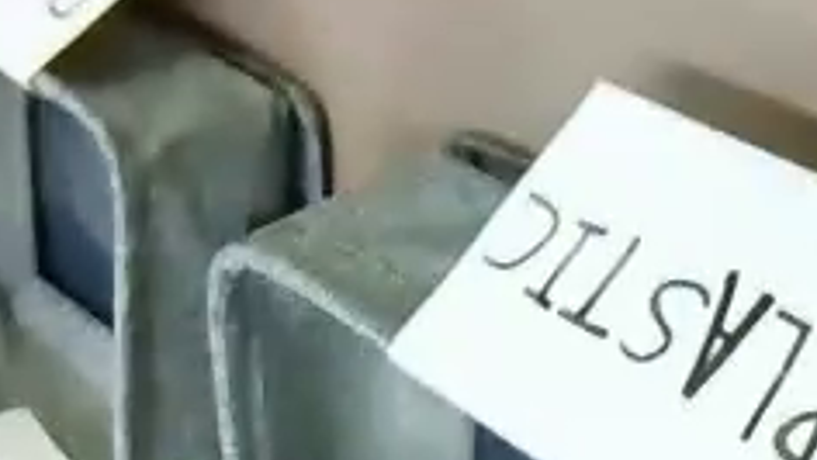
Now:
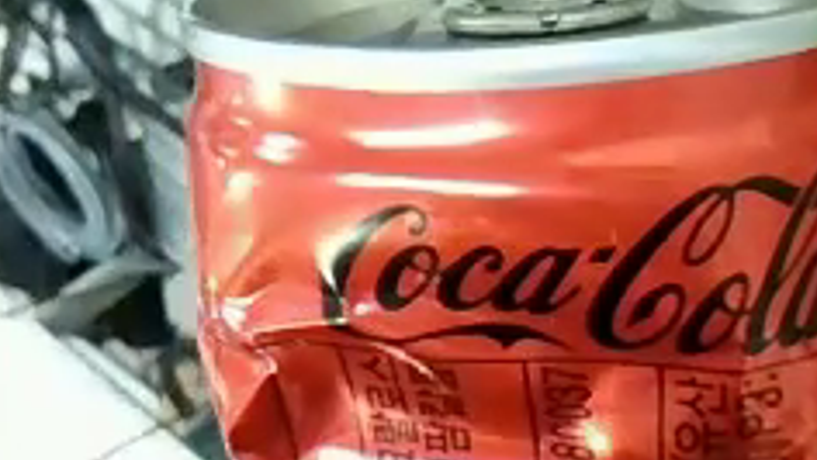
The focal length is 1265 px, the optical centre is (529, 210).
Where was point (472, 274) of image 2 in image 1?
out of view
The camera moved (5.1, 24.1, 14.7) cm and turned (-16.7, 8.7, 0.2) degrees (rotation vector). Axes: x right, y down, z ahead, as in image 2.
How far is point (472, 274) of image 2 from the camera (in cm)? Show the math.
Same point in image 1: out of view, so can't triangulate
Estimated depth ≈ 8.9 cm
